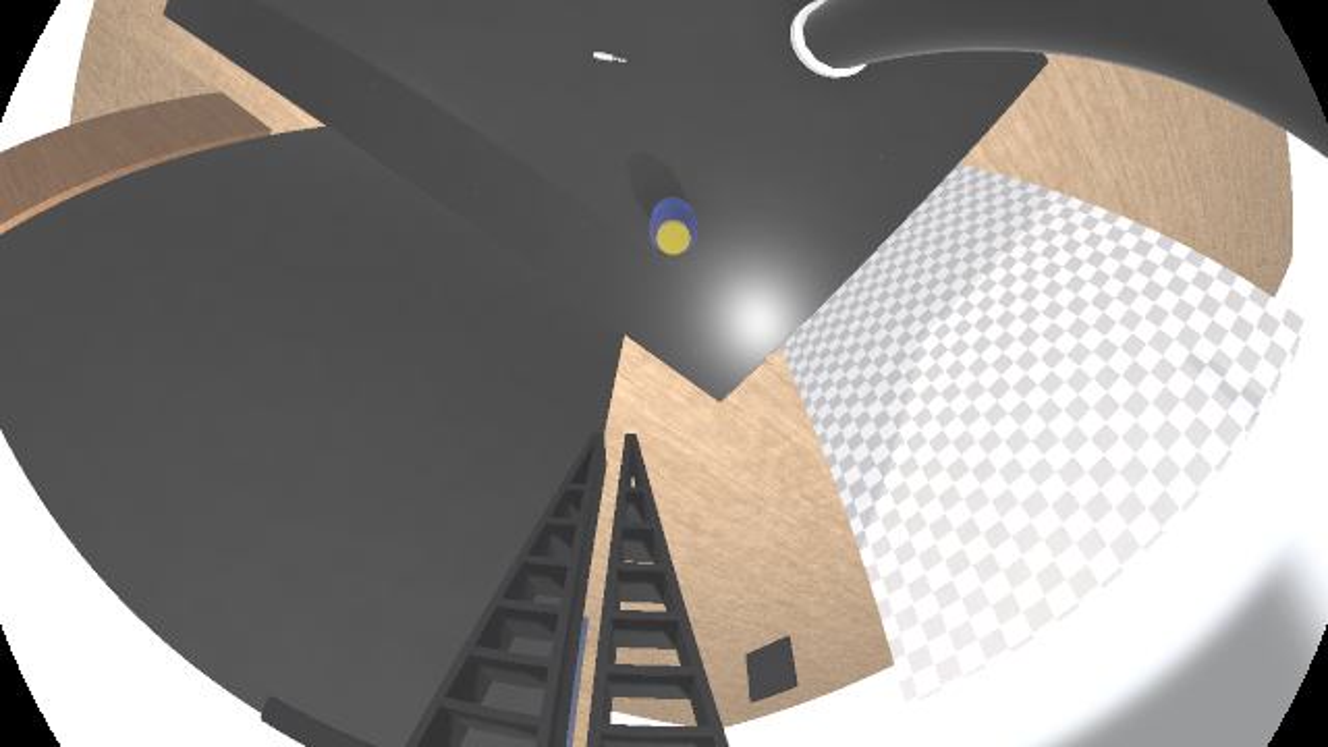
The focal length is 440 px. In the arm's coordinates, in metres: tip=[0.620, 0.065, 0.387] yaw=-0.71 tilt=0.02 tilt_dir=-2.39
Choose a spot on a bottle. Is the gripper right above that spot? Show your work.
Bottle: at (673, 227)
Going straight down, the gripper lands at: (655, 217)
Error right in the picture ≈ 0.018 m
Error up in the picture ≈ -0.002 m
Picture right, in the arm's axes = (cos(yaw), sin(yaw)) = (cos(-0.71), sin(-0.71)) = (0.758, -0.652)
Picture up, in the arm's axes = (-sin(yaw), cos(yaw)) = (0.652, 0.758)
Move = error right × picture right + error up × picture up = 0.018 × (0.758, -0.652) + (-0.002) × (0.652, 0.758) = (0.012, -0.013) m
Target = tip + move = (0.620, 0.065) + (0.012, -0.013) = (0.632, 0.052) m
Distance to move = √(0.012² + (-0.013)²) = 0.018 m
Lined up (within 0.02 m)? 0.018 < 0.02, so yes
